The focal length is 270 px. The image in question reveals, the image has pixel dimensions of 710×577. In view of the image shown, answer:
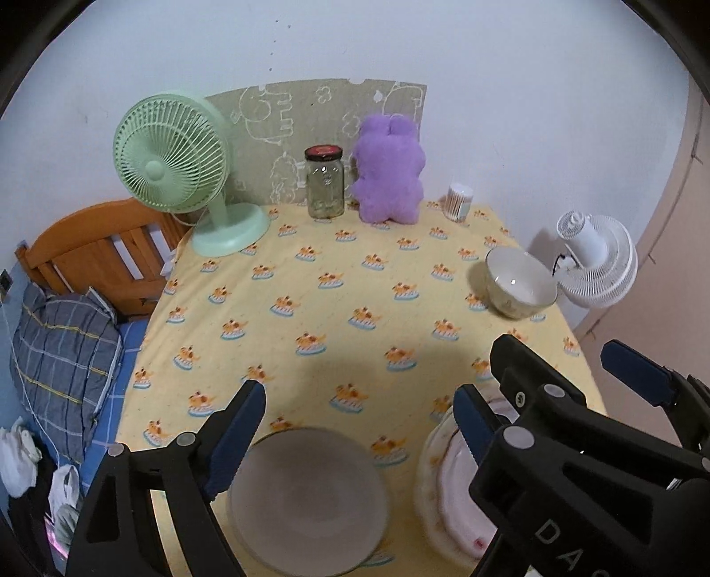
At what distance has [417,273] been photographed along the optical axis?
1.438ft

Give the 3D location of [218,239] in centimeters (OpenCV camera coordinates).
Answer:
(-26.7, -13.4, 46.2)

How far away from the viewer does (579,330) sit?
3.555 ft

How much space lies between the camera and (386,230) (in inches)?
20.27

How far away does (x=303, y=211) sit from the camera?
555mm

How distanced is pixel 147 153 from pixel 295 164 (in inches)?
12.93

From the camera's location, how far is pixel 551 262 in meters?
0.804

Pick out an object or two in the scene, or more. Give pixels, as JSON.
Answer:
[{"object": "plain grey bowl", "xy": [306, 496]}]

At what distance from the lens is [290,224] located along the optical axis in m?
0.519

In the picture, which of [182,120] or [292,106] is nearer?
[182,120]

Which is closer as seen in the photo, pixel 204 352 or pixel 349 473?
pixel 349 473

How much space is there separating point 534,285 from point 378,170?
34.1 centimetres

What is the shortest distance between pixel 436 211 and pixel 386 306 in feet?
1.033

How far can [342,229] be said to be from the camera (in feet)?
1.672

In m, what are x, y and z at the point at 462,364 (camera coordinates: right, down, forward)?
(0.137, 0.071, 0.335)

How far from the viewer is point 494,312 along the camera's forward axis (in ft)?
1.285

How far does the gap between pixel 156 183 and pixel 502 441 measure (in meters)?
0.459

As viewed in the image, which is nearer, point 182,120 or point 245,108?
point 182,120
